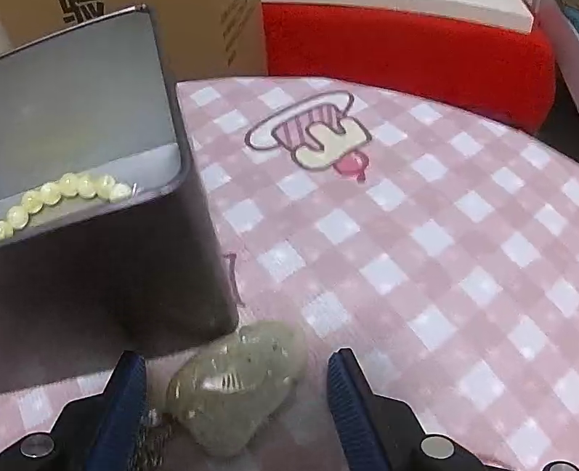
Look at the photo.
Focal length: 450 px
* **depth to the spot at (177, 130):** 93 millimetres
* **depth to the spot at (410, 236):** 156 millimetres
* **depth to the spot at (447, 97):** 1099 millimetres
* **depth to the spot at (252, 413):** 117 millimetres
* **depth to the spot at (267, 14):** 988 millimetres
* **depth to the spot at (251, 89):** 208 millimetres
